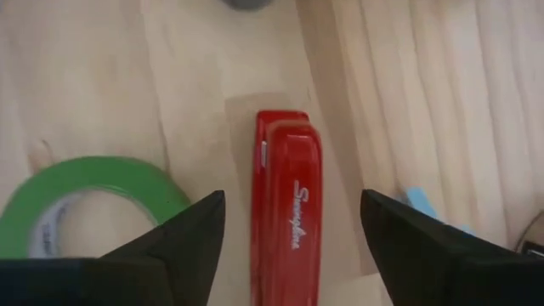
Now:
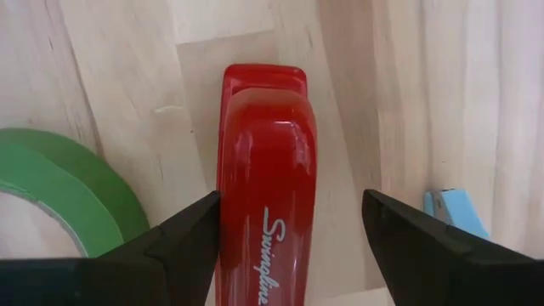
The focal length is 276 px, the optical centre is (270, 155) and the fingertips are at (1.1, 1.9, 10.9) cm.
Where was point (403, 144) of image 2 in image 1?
[374, 157]
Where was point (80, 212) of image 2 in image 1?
[161, 207]
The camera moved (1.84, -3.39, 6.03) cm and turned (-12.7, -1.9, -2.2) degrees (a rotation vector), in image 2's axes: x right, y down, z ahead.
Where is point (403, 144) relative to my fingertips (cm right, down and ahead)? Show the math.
Match in image 1: (374, 157)
Lens distortion: small
Corrected for the turn = (374, 157) rotated by (12.7, 1.9, 2.2) degrees = (388, 99)
Parallax in y = 99 − 144 = -45 px
Pixels from centre = 99 − 155 = -56 px
Depth = (focal length × move down − pixels from centre × move ahead) ÷ parallax = (276 × (-3.39) − (-56) × 6.03) ÷ (-45) = (-935.64 − (-337.68)) ÷ (-45) = -597.96 ÷ (-45) = 13.3 cm
Right of the camera = (x − centre x) × depth ÷ focal length = (403 − 270) × 13.3 ÷ 276 = 6.4 cm
Down from the camera = (y − centre y) × depth ÷ focal length = (144 − 155) × 13.3 ÷ 276 = -0.5 cm
Offset = (right, down, depth) − fingertips = (6.4, -0.5, 13.3) − (1.1, 1.9, 10.9) = (5.3, -2.4, 2.4) cm
Is that point where the fingertips would close? no
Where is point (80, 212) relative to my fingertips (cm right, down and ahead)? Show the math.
Match in image 1: (161, 207)
Lens distortion: small
Corrected for the turn = (161, 207) rotated by (12.7, 1.9, 2.2) degrees = (172, 141)
Parallax in x = 172 − 80 = 92 px
Pixels from centre = 172 − 270 = -98 px
Depth = (focal length × move right − pixels from centre × move ahead) ÷ parallax = (276 × 1.84 − (-98) × 6.03) ÷ 92 = (507.84 − (-590.94)) ÷ 92 = 1098.78 ÷ 92 = 11.9 cm
Right of the camera = (x − centre x) × depth ÷ focal length = (80 − 270) × 11.9 ÷ 276 = -8.2 cm
Down from the camera = (y − centre y) × depth ÷ focal length = (212 − 155) × 11.9 ÷ 276 = 2.5 cm
Offset = (right, down, depth) − fingertips = (-8.2, 2.5, 11.9) − (1.1, 1.9, 10.9) = (-9.3, 0.6, 1.0) cm
Is that point where the fingertips would close? no
